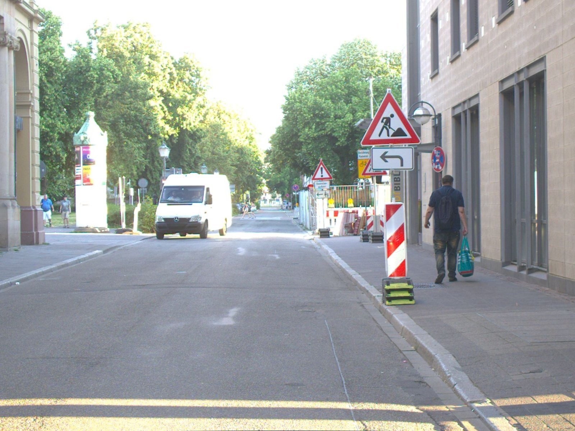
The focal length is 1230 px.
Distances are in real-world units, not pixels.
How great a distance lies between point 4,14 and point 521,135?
53.6 ft

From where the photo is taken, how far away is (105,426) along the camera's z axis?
27.4ft

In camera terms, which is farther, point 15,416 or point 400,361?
point 400,361

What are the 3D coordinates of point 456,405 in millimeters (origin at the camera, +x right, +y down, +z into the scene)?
(1297, 1447, 9463)

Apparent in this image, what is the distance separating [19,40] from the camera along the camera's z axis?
109 feet

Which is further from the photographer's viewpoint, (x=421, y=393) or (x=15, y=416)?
(x=421, y=393)

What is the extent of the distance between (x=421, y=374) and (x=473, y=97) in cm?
1577

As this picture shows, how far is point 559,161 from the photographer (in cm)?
1802

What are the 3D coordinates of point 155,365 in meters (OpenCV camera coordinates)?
(-1.21, 1.37, 11.25)

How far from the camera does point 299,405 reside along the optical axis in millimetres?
9170

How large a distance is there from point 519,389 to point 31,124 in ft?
94.7

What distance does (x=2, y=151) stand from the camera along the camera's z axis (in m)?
33.1

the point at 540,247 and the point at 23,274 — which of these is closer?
the point at 540,247

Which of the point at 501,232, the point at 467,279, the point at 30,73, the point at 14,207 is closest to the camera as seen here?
the point at 467,279

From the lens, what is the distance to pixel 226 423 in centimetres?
843

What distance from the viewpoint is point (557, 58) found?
59.1ft

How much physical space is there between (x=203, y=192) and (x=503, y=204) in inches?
1020

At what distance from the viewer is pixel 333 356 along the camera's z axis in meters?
12.1

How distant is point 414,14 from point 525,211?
56.6 feet

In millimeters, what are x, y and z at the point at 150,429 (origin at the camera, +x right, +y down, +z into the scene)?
(-923, 1427, 8272)

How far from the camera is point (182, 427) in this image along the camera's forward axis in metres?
8.33

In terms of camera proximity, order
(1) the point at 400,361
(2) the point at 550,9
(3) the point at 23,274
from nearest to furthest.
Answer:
(1) the point at 400,361 → (2) the point at 550,9 → (3) the point at 23,274

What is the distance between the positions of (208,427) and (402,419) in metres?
1.43
